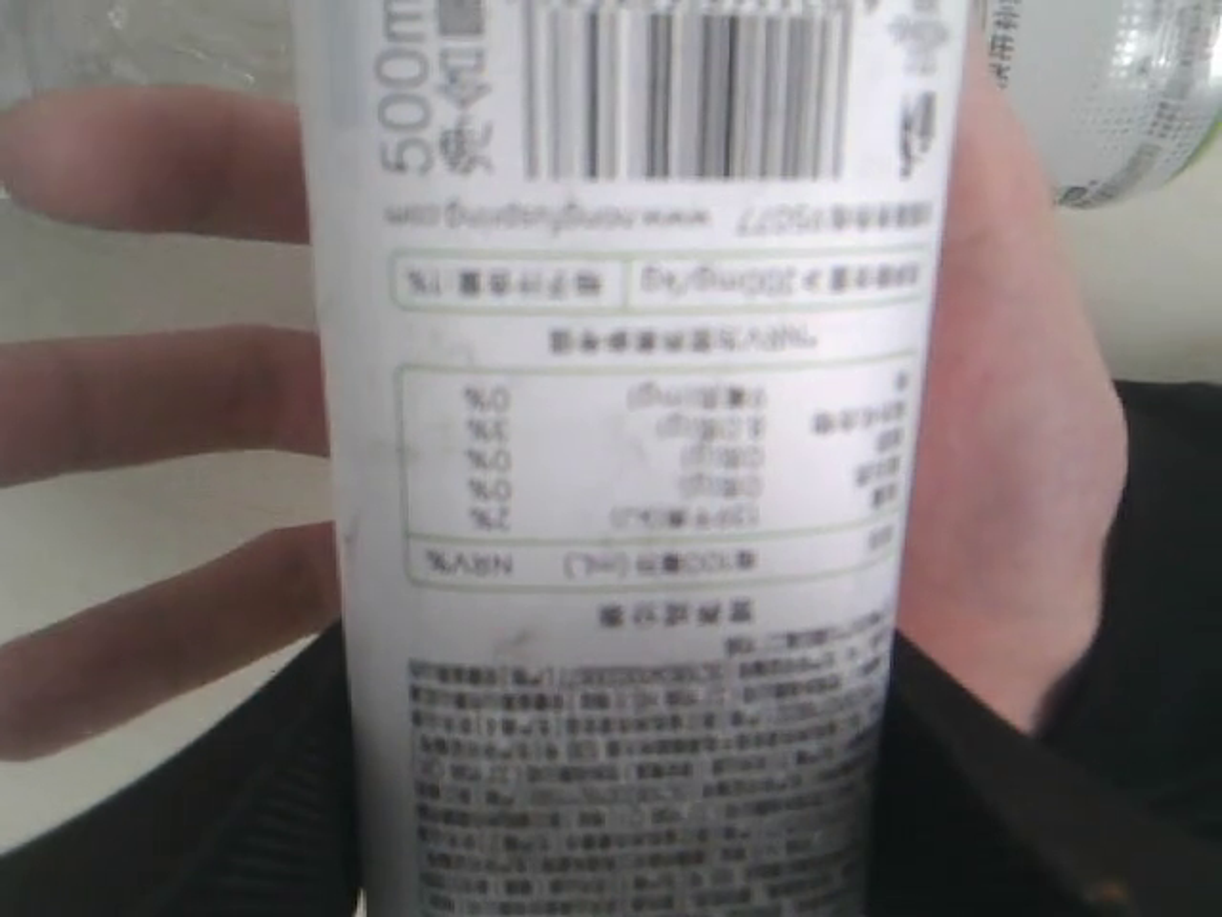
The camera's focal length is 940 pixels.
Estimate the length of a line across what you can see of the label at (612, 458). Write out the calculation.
Physical size: about 5.3 cm
Opposite edges: (333, 458), (913, 458)
Size in pixels = 913 - 333 = 580 px
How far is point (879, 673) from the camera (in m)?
0.092
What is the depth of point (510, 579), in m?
0.080
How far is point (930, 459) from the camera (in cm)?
14.5
